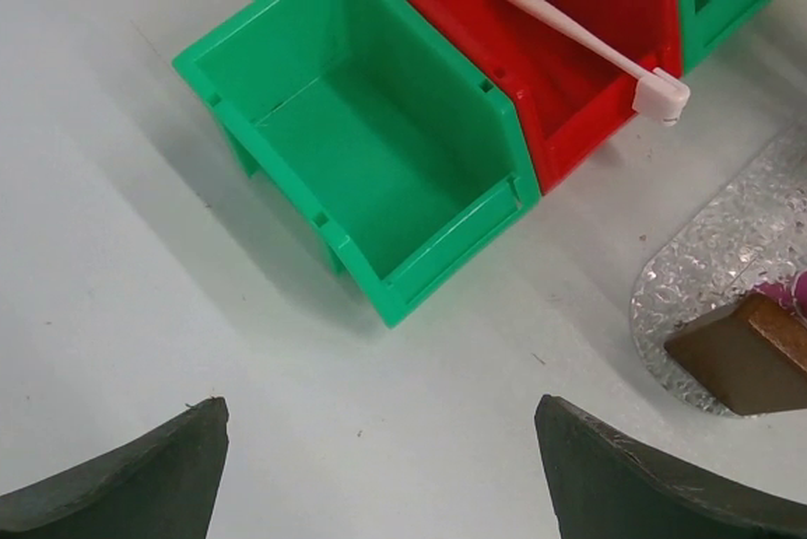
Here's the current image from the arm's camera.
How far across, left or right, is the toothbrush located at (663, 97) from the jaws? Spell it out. Right by sixteen centimetres.
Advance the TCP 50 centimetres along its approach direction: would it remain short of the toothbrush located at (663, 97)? No.
